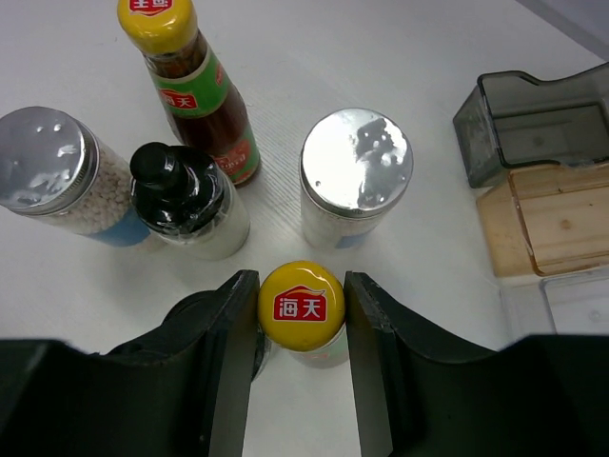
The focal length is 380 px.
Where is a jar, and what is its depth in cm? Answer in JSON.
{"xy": [356, 156], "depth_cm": 19.0}
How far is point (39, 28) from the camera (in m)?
0.375
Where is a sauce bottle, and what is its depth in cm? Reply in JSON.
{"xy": [204, 105], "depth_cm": 21.1}
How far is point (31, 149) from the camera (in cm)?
19.0
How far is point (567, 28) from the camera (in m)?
0.391
